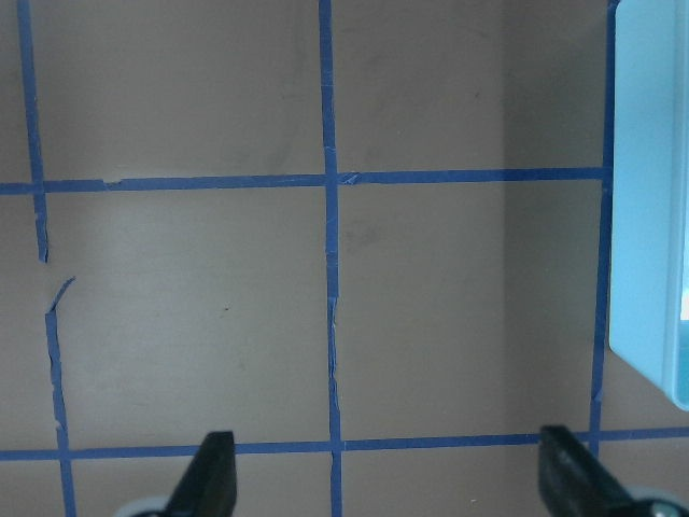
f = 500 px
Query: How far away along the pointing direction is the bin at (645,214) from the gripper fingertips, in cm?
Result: 22.7
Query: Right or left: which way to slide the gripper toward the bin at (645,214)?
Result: right
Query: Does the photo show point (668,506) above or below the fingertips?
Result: below
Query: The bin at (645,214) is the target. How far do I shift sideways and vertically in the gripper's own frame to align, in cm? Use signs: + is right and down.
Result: (21.6, -7.1)
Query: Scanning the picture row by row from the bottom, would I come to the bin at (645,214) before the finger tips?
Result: no
